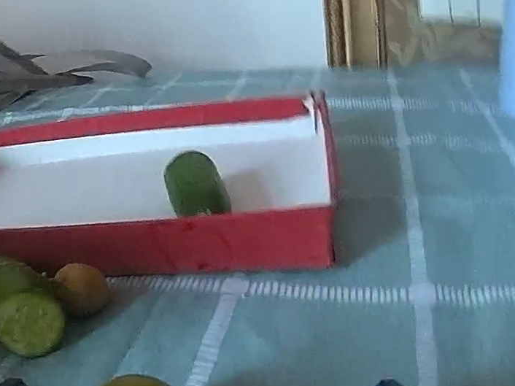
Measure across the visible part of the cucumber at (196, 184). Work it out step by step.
Actual span: about 3.2 cm
Edges: (167, 193), (221, 178)
Apparent span = sqrt((221 - 167)^2 + (193 - 178)^2) = 56 px
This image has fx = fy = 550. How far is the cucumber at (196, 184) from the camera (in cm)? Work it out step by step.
Distance from the camera = focal length * actual span / apparent span = 550 * 3.2 / 56 = 31.4 cm
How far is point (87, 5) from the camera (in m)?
0.863
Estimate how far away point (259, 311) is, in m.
0.248
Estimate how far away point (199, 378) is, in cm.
21.4
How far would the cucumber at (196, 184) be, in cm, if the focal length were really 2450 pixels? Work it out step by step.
Distance from the camera = focal length * actual span / apparent span = 2450 * 3.2 / 56 = 140.0 cm
